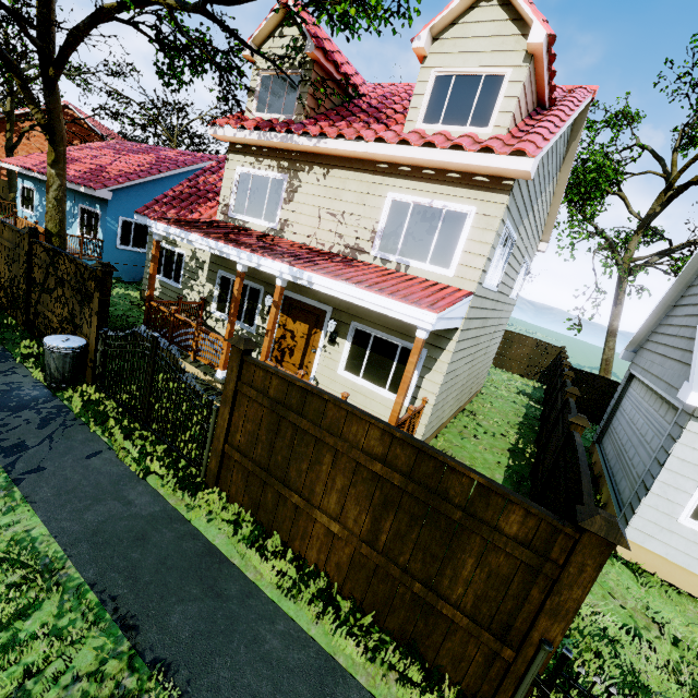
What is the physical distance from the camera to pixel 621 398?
422 inches

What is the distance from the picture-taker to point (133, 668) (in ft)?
10.5

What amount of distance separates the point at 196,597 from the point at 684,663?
619 centimetres

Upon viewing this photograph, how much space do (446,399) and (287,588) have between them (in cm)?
579

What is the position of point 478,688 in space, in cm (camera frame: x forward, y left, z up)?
(356, -132, -346)

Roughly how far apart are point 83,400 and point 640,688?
9.52 meters

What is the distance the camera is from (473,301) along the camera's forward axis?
7.25m

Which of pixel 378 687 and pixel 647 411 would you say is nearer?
pixel 378 687

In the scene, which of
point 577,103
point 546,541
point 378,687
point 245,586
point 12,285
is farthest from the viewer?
point 12,285

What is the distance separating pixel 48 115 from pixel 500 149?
40.5 ft

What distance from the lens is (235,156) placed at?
10.0m

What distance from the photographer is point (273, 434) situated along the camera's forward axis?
15.5 ft

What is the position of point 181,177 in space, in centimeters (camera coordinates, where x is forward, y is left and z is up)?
(1719, 824, 846)

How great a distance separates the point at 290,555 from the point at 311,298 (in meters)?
5.99

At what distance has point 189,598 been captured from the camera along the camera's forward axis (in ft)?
12.7

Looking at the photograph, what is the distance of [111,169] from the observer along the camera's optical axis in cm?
1644

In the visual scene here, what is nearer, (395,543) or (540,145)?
(395,543)

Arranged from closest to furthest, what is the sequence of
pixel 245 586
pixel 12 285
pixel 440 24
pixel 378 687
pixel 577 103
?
pixel 378 687, pixel 245 586, pixel 440 24, pixel 577 103, pixel 12 285

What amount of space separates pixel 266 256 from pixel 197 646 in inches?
237

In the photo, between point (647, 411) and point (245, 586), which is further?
point (647, 411)

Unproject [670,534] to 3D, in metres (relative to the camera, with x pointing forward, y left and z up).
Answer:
(6.05, -5.57, -3.23)

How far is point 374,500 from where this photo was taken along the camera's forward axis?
13.1 ft

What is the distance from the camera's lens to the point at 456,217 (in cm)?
712
